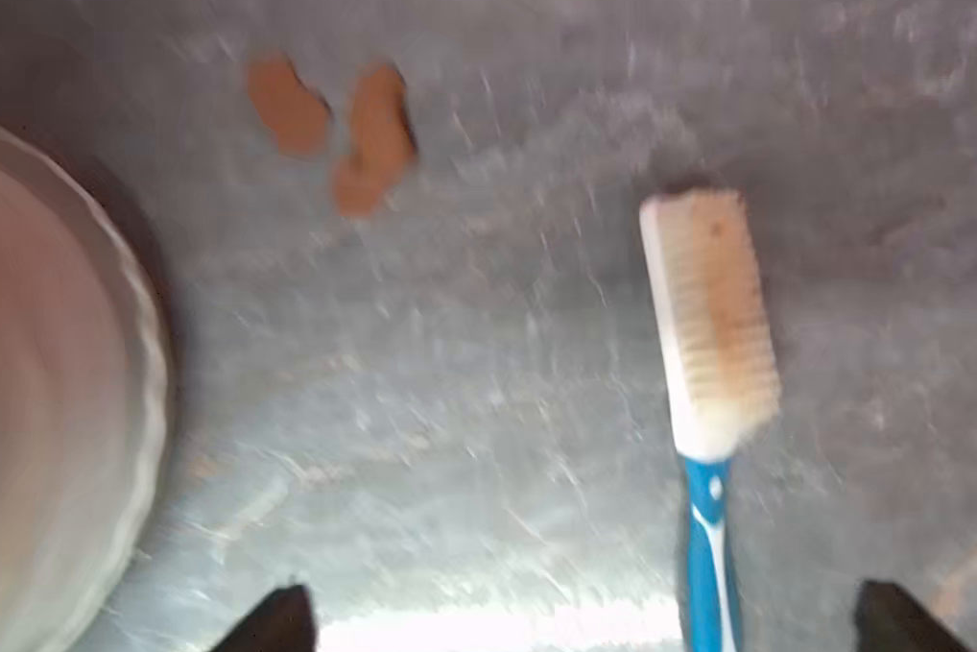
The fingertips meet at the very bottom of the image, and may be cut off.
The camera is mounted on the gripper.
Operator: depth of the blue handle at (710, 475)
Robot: 250 mm.
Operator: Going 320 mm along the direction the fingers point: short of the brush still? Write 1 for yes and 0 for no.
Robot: 0
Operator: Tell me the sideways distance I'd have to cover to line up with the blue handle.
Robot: Right by 51 mm.
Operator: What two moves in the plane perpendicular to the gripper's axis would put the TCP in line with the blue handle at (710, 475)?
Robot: Right by 51 mm, then down by 92 mm.
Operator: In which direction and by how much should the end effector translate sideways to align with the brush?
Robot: Right by 43 mm.
